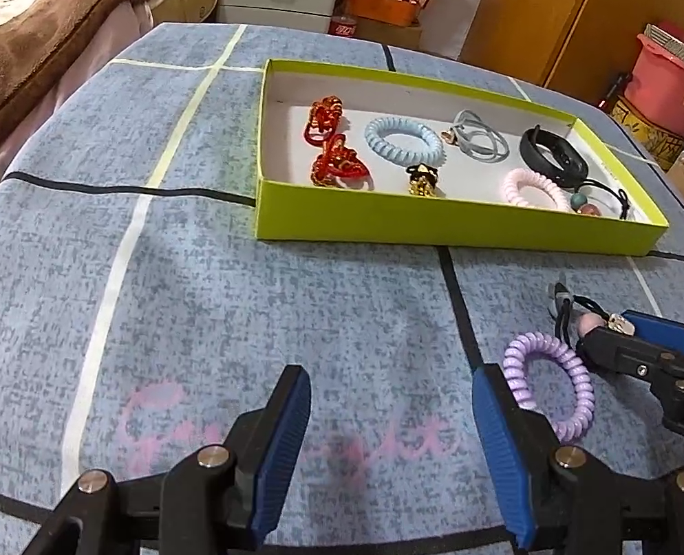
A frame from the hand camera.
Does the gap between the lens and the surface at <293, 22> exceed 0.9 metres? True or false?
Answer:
true
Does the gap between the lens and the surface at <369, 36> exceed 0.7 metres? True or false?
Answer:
true
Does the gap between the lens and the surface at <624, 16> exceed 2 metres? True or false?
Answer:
false
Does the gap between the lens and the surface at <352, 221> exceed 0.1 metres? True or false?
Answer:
true
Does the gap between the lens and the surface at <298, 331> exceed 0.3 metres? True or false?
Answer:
false
